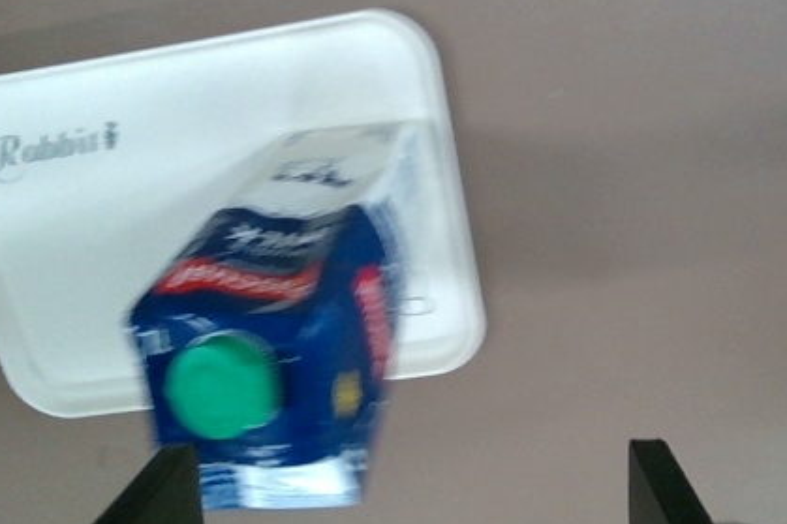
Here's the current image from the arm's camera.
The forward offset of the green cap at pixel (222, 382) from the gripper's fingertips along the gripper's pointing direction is 5.0 centimetres.
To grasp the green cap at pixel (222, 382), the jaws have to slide left.
